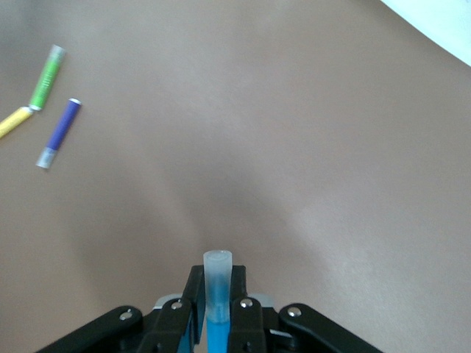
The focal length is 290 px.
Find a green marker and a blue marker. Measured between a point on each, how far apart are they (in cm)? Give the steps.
Green marker: pixel (56, 55), depth ~ 54.6 cm
Blue marker: pixel (74, 104), depth ~ 50.3 cm
Difference in the image plane ~ 12.3 cm
Depth difference = 54.6 - 50.3 = 4.3 cm
Straight-line distance = sqrt(difference in the image plane**2 + depth difference**2) = sqrt(12.3**2 + 4.3**2) = 13.0 cm
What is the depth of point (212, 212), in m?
0.405
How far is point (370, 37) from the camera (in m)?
0.415
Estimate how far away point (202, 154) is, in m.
0.431
